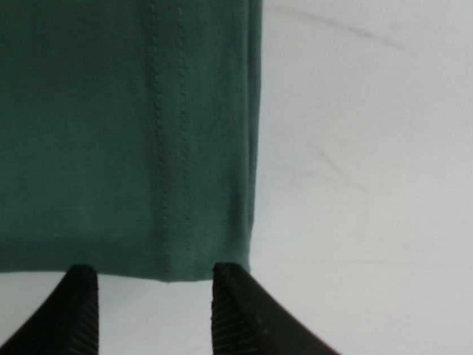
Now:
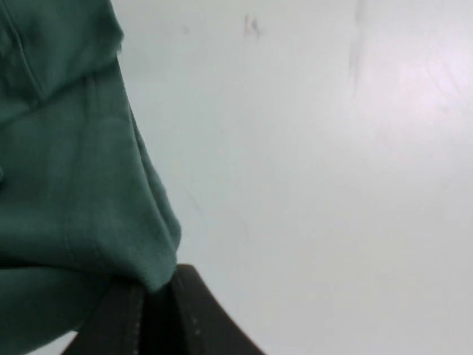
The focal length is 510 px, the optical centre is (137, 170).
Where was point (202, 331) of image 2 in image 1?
on the gripper
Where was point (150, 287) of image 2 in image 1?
on the gripper
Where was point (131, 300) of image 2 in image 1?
on the gripper
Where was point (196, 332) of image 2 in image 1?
on the gripper
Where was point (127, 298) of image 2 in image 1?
on the gripper
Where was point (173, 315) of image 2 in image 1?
on the gripper
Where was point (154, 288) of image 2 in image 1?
on the gripper
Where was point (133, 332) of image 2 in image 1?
on the gripper
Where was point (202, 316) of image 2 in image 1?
on the gripper
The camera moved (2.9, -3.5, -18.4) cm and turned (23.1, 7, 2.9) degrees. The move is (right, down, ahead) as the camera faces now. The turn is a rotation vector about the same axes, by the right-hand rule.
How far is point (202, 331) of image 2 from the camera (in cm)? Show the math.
Match in image 1: it moves with the camera, so can't triangulate
Estimated depth ≈ 8.5 cm
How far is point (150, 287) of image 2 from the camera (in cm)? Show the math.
Match in image 1: it moves with the camera, so can't triangulate
Estimated depth ≈ 10.4 cm
